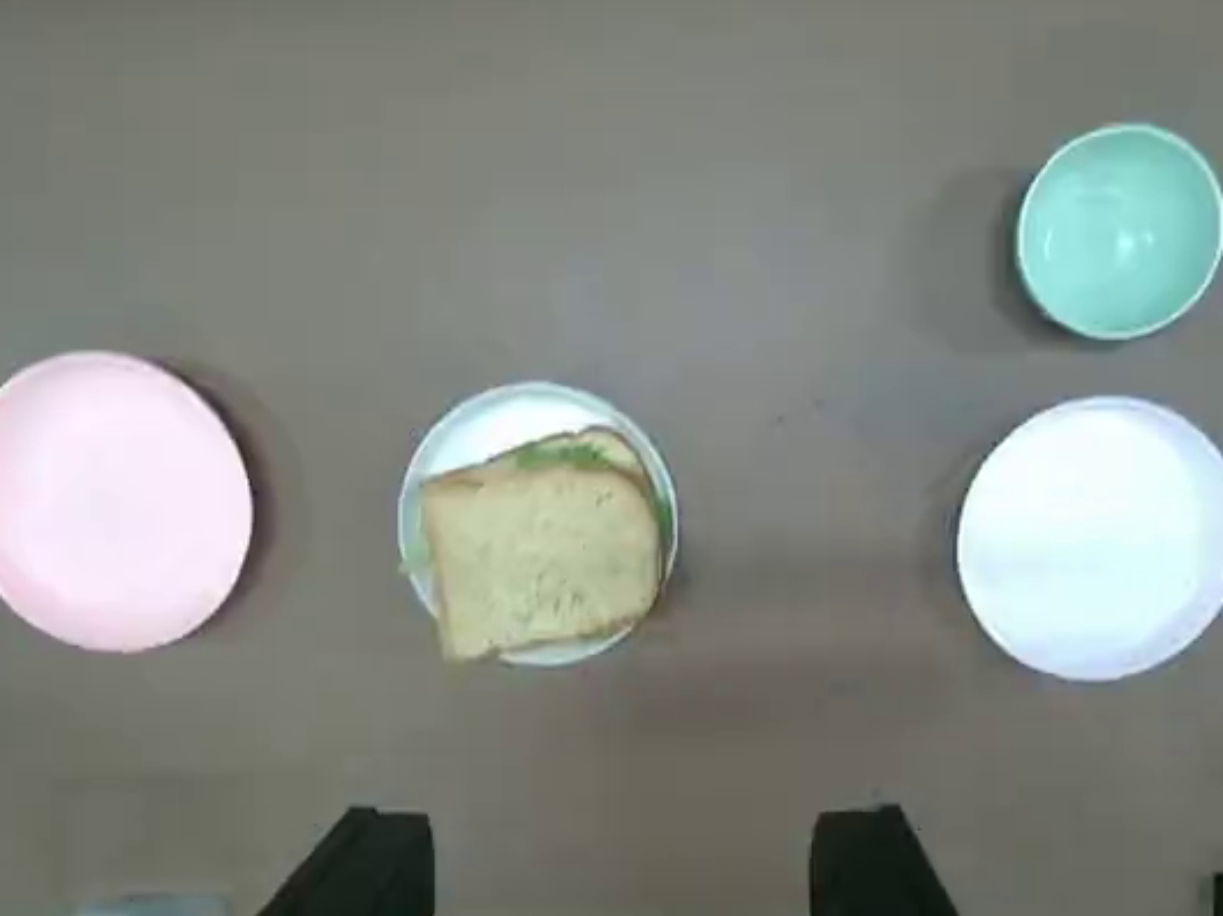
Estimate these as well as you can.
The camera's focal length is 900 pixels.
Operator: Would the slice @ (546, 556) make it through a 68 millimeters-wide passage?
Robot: No
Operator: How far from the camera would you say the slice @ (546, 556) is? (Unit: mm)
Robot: Along the camera's viewing axis, the slice @ (546, 556) is 572 millimeters out.
